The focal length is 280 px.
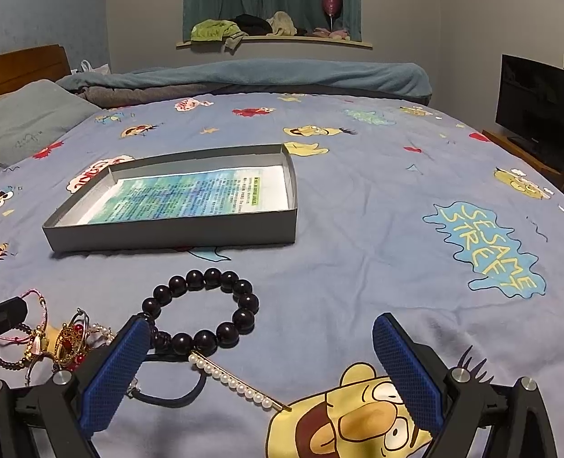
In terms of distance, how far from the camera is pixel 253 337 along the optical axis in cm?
16.8

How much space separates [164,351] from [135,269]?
0.345 feet

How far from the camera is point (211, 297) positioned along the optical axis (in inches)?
7.90

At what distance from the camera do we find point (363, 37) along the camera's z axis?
1860 millimetres

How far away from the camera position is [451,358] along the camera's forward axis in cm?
14.9

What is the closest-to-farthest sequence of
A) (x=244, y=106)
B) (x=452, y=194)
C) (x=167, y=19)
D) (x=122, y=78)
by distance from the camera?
(x=452, y=194) → (x=244, y=106) → (x=122, y=78) → (x=167, y=19)

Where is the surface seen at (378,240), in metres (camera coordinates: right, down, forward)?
(0.094, 0.010, 0.260)

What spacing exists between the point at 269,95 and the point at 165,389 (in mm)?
1106

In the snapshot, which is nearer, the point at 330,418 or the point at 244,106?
the point at 330,418

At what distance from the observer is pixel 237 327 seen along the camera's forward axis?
0.559 ft

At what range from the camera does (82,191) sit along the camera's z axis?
327mm

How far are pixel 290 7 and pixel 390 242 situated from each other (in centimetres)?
291.1

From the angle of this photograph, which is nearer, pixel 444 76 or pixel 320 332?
pixel 320 332

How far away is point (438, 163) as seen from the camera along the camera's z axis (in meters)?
0.44

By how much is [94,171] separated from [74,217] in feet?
0.59

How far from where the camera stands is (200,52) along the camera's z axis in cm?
190.9

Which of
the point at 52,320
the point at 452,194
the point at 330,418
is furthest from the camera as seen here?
the point at 452,194

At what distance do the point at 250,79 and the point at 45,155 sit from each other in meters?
0.86

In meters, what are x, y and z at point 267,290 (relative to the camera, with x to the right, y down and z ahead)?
(-0.011, 0.046, 0.204)

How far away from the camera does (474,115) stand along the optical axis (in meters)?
1.48

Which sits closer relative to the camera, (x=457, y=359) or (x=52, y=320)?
(x=457, y=359)

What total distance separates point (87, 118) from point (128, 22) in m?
1.60

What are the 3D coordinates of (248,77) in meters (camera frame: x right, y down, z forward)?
(-0.135, -0.662, 1.079)
